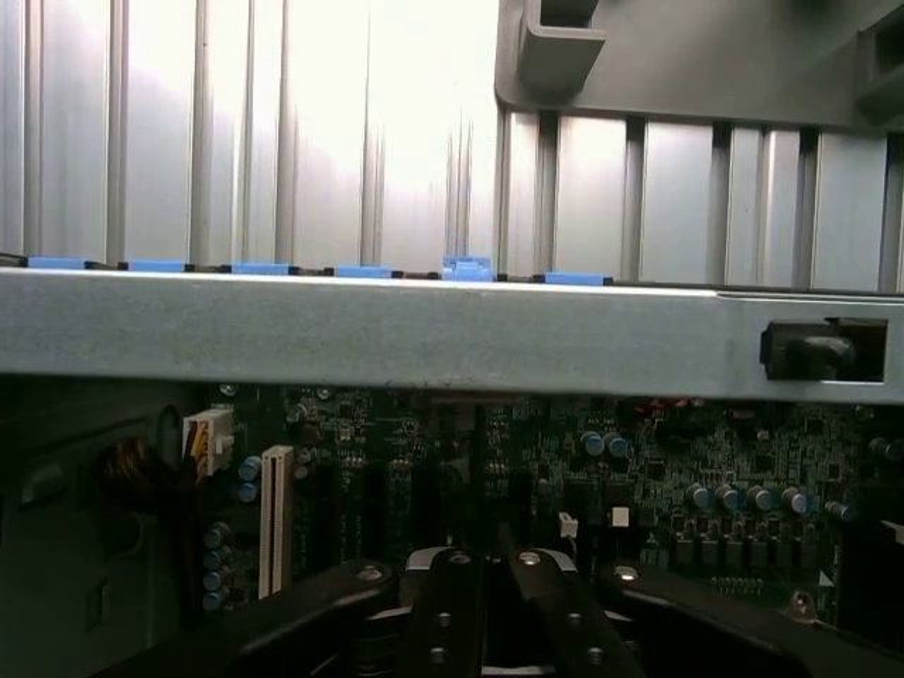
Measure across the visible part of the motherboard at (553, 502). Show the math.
Real span: about 28.0 cm
Endpoints: (203, 499), (859, 505)
Span in pixels = sqrt((859 - 203)^2 + (505 - 499)^2) = 656 px
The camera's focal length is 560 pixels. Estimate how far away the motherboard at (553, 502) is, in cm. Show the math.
Distance = focal length * real span / span in pixels = 560 * 28.0 / 656 = 23.9 cm
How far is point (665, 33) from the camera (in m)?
0.246
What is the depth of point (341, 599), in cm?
9.1
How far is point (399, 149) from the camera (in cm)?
25.3
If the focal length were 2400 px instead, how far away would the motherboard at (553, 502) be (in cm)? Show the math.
Distance = focal length * real span / span in pixels = 2400 * 28.0 / 656 = 102.4 cm
